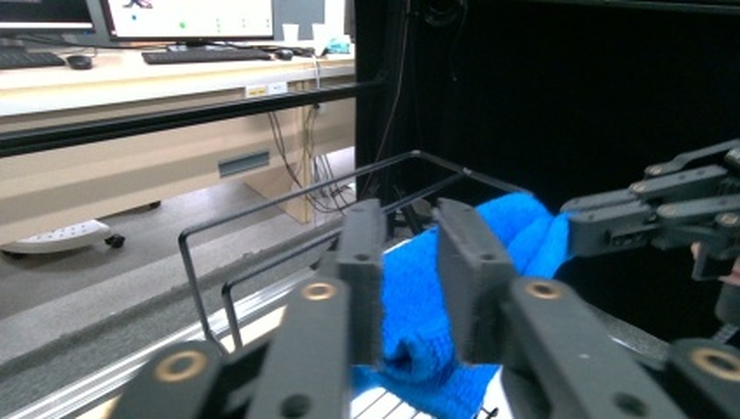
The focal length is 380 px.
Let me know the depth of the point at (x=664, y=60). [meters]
Around 0.92 meters
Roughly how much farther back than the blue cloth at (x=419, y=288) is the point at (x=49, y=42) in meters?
Around 1.15 meters
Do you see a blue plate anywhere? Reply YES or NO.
NO
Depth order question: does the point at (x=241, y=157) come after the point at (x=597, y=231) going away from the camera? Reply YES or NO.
YES
